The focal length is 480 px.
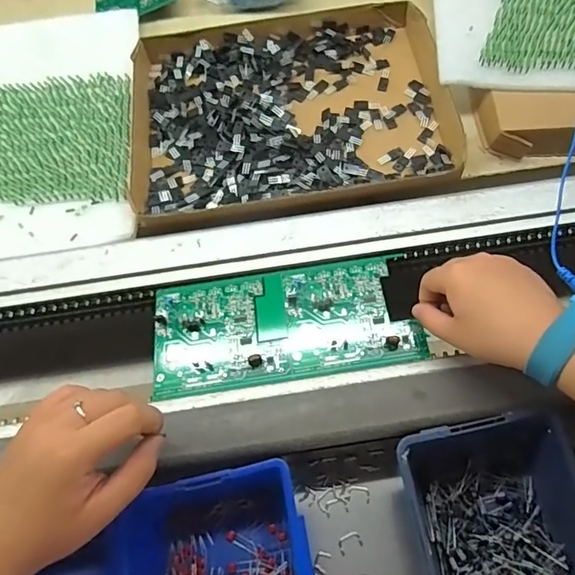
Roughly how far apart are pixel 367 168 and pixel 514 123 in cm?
14.6

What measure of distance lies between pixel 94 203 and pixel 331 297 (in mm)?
250

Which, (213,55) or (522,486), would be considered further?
(213,55)

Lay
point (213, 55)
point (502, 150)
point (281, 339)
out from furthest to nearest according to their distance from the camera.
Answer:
point (213, 55) → point (502, 150) → point (281, 339)

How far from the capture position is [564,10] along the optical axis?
1.504ft

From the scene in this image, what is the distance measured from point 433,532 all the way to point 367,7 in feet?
1.677

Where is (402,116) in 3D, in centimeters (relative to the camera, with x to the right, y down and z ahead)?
(12.0, -17.8, 47.4)

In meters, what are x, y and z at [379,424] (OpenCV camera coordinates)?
(0.067, 0.097, 0.350)

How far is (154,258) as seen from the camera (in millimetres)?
430

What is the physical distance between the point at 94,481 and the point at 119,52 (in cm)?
48.2

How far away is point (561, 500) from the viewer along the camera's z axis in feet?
1.126

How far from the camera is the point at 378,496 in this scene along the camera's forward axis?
38.7 cm

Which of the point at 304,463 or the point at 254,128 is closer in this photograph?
the point at 304,463

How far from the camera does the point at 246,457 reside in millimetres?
355

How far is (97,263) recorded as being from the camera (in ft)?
1.417

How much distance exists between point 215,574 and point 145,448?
0.133 m

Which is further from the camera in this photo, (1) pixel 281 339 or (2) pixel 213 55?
(2) pixel 213 55

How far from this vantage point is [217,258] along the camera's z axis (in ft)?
1.389

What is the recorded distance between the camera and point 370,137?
1.540 ft

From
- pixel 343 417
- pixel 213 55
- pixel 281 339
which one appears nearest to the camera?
pixel 343 417

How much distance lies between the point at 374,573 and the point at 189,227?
0.315 metres

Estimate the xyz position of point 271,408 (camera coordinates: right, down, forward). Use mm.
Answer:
(-11, 89, 367)

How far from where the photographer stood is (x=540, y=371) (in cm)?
29.0
